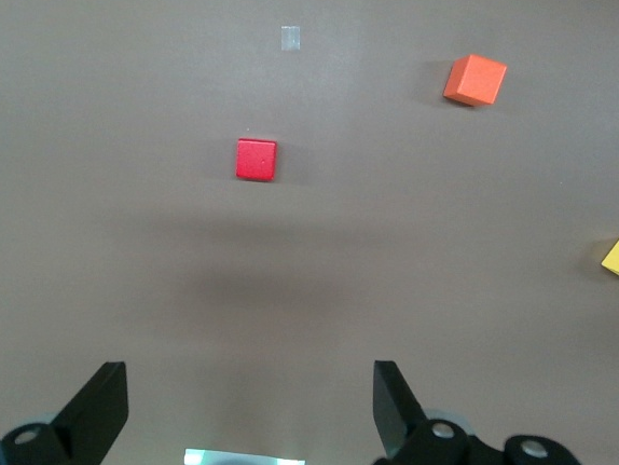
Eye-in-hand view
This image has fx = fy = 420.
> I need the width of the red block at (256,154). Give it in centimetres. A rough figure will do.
5 centimetres
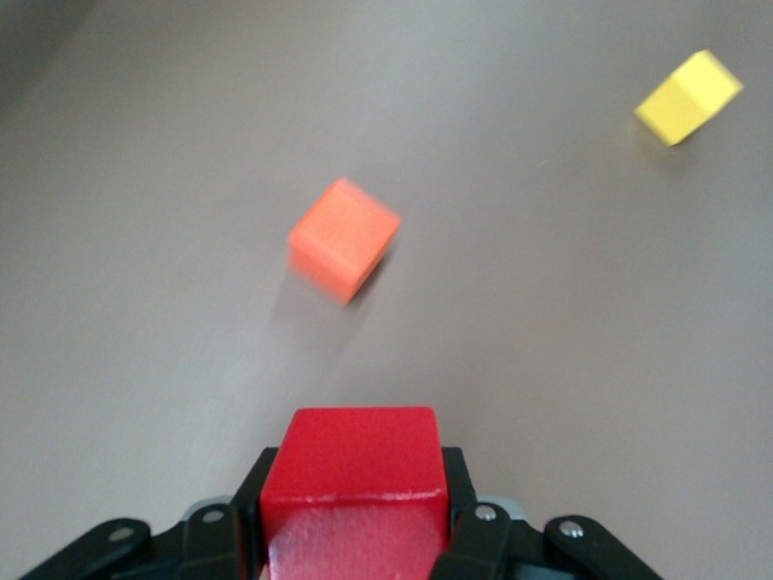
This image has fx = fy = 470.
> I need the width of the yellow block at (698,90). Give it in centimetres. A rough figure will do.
5 centimetres
